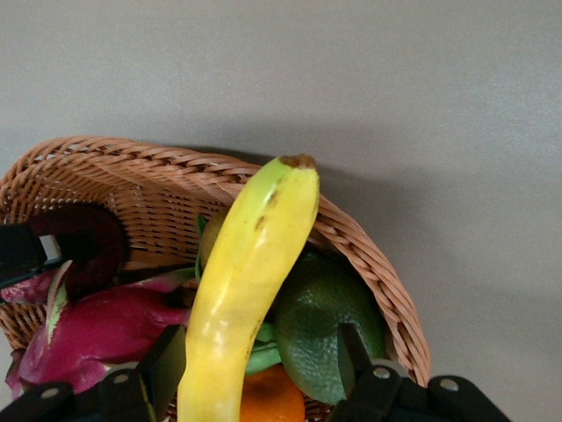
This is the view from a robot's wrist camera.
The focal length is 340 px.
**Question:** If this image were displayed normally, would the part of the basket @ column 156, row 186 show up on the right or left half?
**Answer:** left

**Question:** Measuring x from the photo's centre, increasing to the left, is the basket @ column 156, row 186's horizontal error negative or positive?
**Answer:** positive

